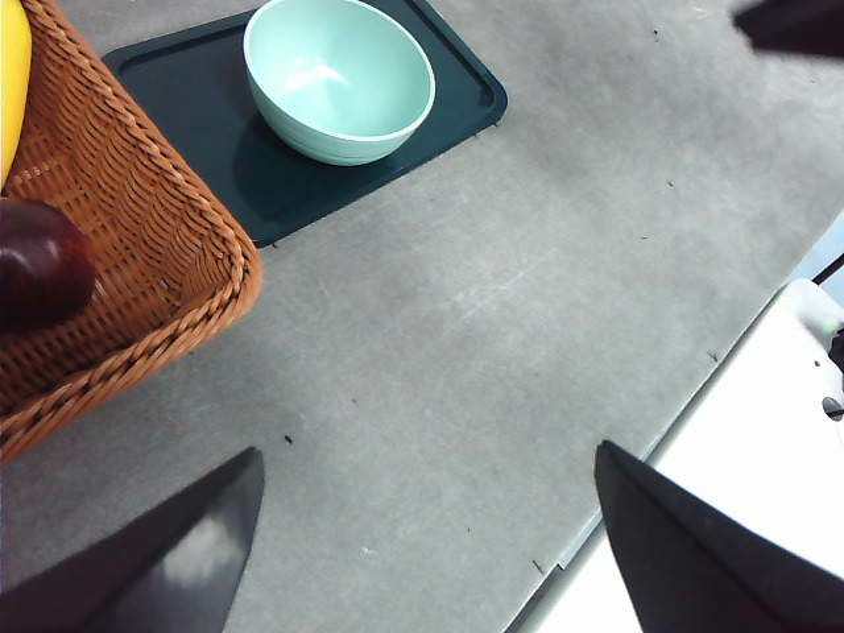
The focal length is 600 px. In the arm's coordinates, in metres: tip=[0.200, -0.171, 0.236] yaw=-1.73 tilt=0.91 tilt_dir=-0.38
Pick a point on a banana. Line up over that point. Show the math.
Banana: at (16, 38)
Going straight down, the gripper lands at: (320, 581)
Offset right in the image ≈ -0.187 m
Offset up in the image ≈ 0.239 m
Image right, in the arm's axes = (cos(yaw), sin(yaw)) = (cos(-1.73), sin(-1.73)) = (-0.159, -0.987)
Image up, in the arm's axes = (-sin(yaw), cos(yaw)) = (0.987, -0.159)
Move = offset right * image right + offset up * image up = -0.187 * (-0.159, -0.987) + 0.239 * (0.987, -0.159) = (0.266, 0.147) m
Target = tip + move = (0.200, -0.171) + (0.266, 0.147) = (0.466, -0.024) m
Distance to move = sqrt(0.266^2 + 0.147^2) = 0.304 m
Lined up before the move (within 0.02 m)? 0.304 >= 0.02, so no
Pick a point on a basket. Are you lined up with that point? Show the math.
Basket: at (177, 263)
Going straight down, the gripper lands at: (320, 581)
Offset right in the image ≈ -0.095 m
Offset up in the image ≈ 0.150 m
Image right, in the arm's axes = (cos(yaw), sin(yaw)) = (cos(-1.73), sin(-1.73)) = (-0.159, -0.987)
Image up, in the arm's axes = (-sin(yaw), cos(yaw)) = (0.987, -0.159)
Move = offset right * image right + offset up * image up = -0.095 * (-0.159, -0.987) + 0.150 * (0.987, -0.159) = (0.163, 0.070) m
Target = tip + move = (0.200, -0.171) + (0.163, 0.070) = (0.363, -0.101) m
Distance to move = sqrt(0.163^2 + 0.070^2) = 0.177 m
Lined up (within 0.02 m)? 0.177 >= 0.02, so no
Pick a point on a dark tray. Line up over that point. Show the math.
Dark tray: at (186, 78)
Going straight down, the gripper lands at: (320, 581)
Offset right in the image ≈ -0.119 m
Offset up in the image ≈ 0.302 m
Image right, in the arm's axes = (cos(yaw), sin(yaw)) = (cos(-1.73), sin(-1.73)) = (-0.159, -0.987)
Image up, in the arm's axes = (-sin(yaw), cos(yaw)) = (0.987, -0.159)
Move = offset right * image right + offset up * image up = -0.119 * (-0.159, -0.987) + 0.302 * (0.987, -0.159) = (0.317, 0.069) m
Target = tip + move = (0.200, -0.171) + (0.317, 0.069) = (0.517, -0.102) m
Distance to move = sqrt(0.317^2 + 0.069^2) = 0.324 m
Lined up before the move (within 0.02 m)? 0.324 >= 0.02, so no
